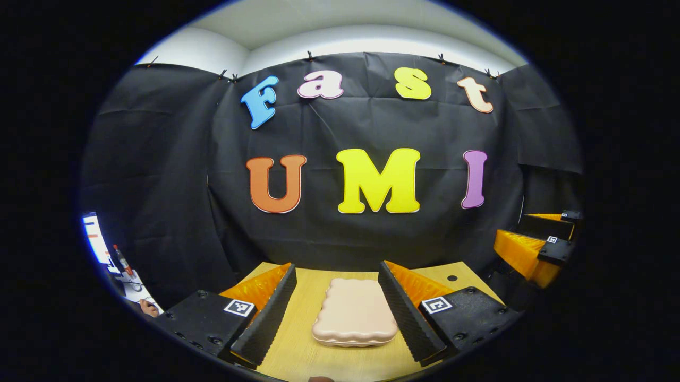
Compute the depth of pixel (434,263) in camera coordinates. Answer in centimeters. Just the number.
65.6
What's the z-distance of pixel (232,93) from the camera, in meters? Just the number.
0.691
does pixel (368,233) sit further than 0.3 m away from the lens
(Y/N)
Y
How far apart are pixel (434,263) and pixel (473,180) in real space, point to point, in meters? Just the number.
0.480
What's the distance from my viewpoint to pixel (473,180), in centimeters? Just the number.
57.2
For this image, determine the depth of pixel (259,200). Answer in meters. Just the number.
0.730
